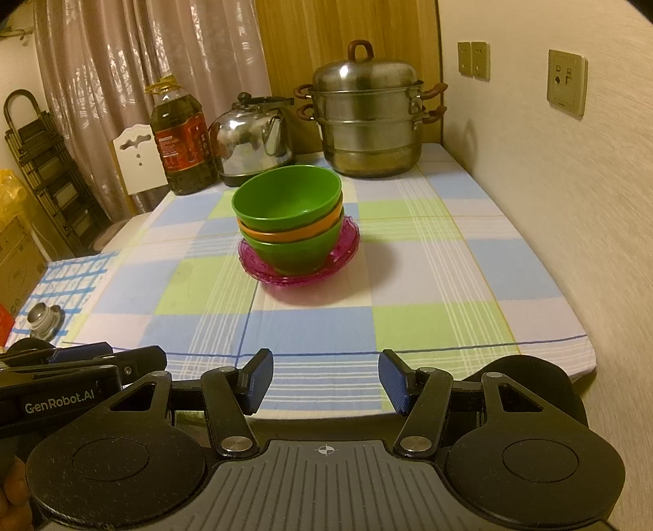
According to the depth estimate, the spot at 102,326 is 44 centimetres from the camera.
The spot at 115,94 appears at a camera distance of 137 centimetres.
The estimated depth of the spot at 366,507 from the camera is 4 centimetres.
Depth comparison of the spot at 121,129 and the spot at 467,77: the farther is the spot at 121,129.
